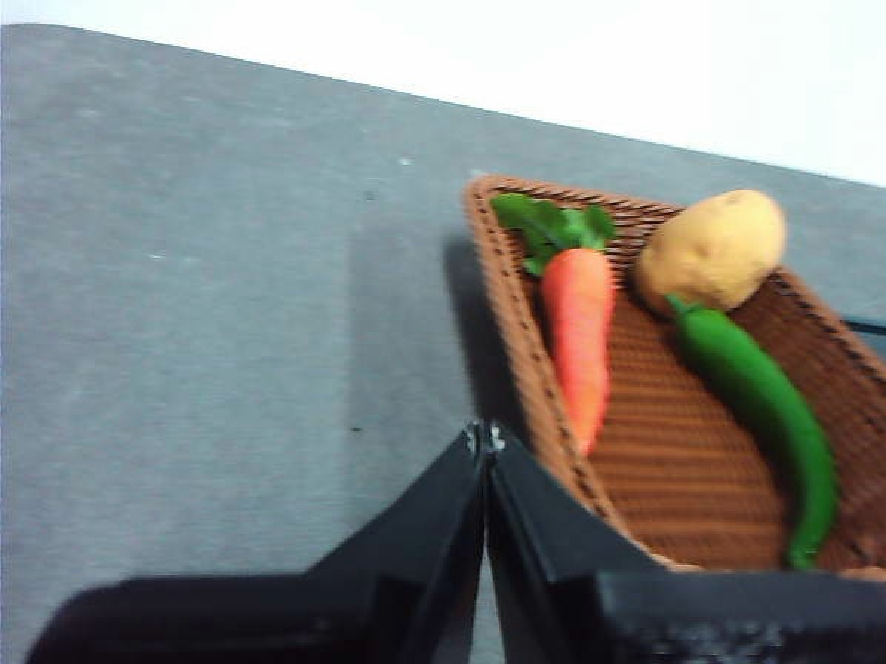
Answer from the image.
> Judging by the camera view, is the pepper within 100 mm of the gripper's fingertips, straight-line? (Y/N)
N
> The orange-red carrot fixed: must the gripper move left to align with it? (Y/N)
N
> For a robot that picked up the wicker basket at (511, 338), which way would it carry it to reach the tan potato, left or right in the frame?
right
